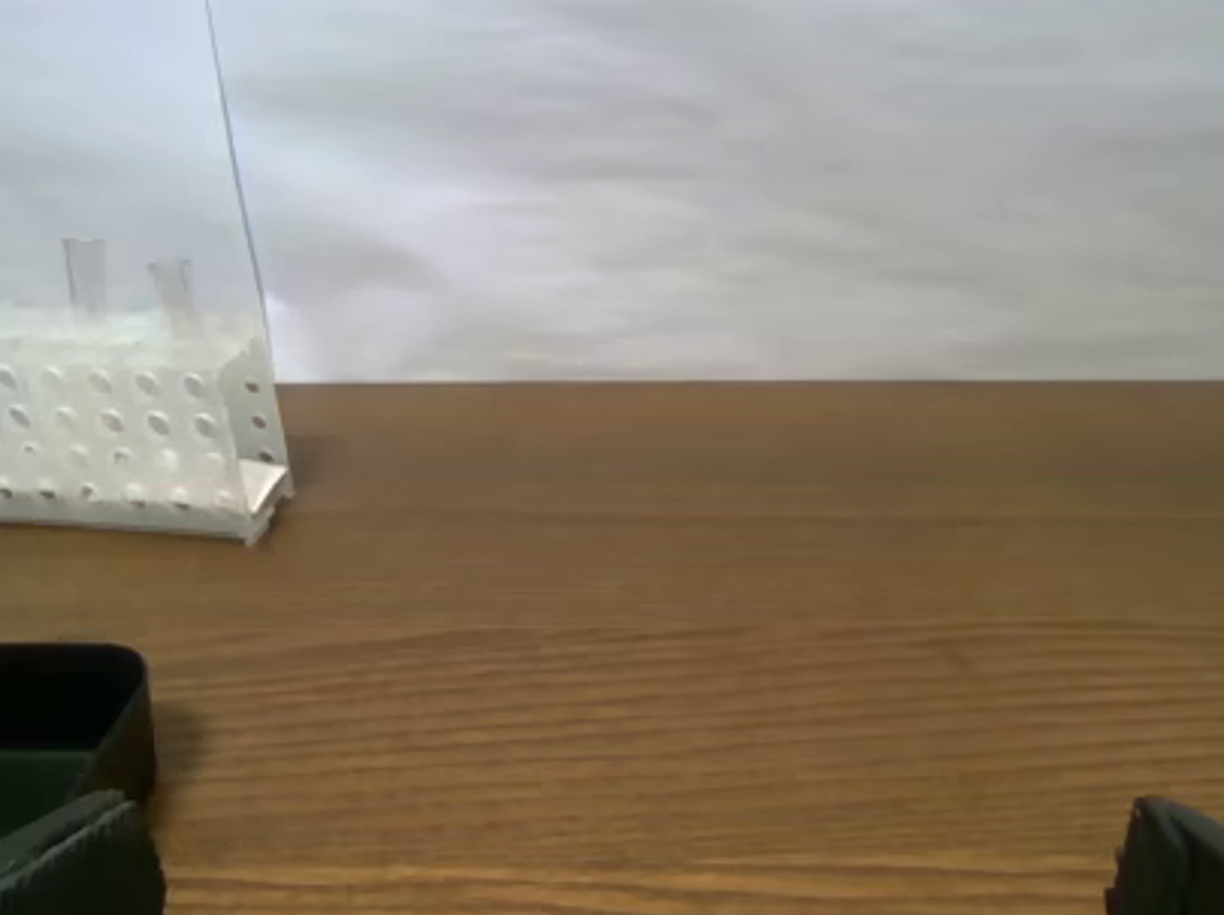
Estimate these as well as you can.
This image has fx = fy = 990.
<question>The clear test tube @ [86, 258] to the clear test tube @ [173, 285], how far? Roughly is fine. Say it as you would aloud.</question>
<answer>Six centimetres.</answer>
